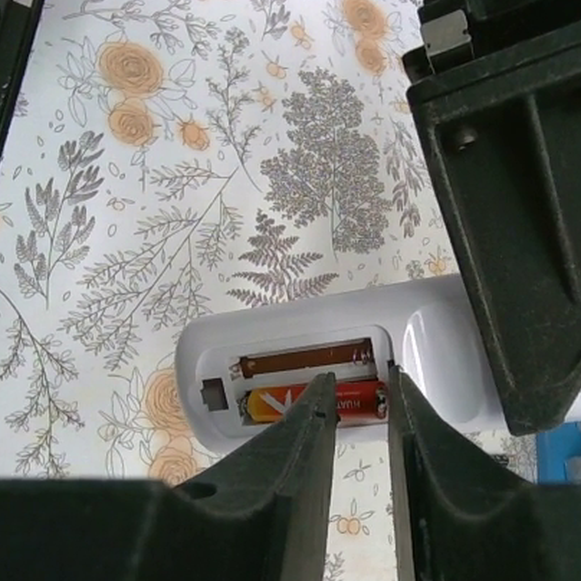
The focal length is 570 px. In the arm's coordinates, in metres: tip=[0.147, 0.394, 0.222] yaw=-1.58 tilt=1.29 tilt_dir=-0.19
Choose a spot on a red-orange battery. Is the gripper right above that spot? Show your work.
Red-orange battery: pixel (361, 400)
Going straight down, the gripper lands at: (356, 387)
Offset right in the picture ≈ 0.002 m
Offset up in the picture ≈ -0.004 m
Picture right, in the arm's axes = (cos(yaw), sin(yaw)) = (cos(-1.58), sin(-1.58)) = (-0.009, -1.000)
Picture up, in the arm's axes = (-sin(yaw), cos(yaw)) = (1.000, -0.009)
Move = offset right × picture right + offset up × picture up = 0.002 × (-0.009, -1.000) + (-0.004) × (1.000, -0.009) = (-0.004, -0.002) m
Goal = tip + move = (0.147, 0.394) + (-0.004, -0.002) = (0.143, 0.392) m
Distance to move = √((-0.004)² + (-0.002)²) = 0.004 m
Lined up (within 0.02 m)? 0.004 < 0.02, so yes
